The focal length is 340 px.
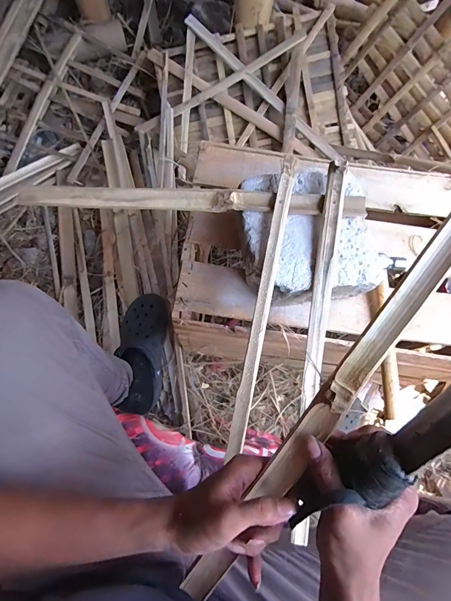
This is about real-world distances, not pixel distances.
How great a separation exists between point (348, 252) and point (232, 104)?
0.689 meters

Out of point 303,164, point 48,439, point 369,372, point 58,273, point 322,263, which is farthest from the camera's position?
point 58,273

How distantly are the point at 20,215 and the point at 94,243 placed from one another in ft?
0.756

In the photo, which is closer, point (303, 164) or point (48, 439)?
point (48, 439)

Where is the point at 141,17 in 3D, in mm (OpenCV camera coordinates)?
(-275, -927, 1102)

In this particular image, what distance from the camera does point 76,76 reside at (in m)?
1.118

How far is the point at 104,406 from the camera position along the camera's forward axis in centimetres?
44.6

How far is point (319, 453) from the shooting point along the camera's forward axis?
0.937 feet

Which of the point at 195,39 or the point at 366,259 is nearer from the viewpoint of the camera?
the point at 366,259

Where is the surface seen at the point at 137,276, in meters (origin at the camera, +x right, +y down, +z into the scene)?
(-0.232, -0.063, 0.889)

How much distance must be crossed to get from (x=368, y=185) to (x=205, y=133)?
0.558 m

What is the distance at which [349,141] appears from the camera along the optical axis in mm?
940

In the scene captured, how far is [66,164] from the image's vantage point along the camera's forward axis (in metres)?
0.991

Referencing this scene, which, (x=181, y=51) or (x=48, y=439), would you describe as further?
(x=181, y=51)

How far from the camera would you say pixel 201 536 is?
271mm

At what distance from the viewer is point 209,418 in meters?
0.782

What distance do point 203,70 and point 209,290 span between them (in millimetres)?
774

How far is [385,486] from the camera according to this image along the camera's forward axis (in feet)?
0.827

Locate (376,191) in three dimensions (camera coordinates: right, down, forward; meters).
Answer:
(0.288, -0.208, 0.640)

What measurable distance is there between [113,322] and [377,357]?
2.368ft

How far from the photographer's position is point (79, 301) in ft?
2.926

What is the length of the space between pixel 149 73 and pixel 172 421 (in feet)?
3.553

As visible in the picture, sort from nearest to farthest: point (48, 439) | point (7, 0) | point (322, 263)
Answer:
point (48, 439) < point (322, 263) < point (7, 0)
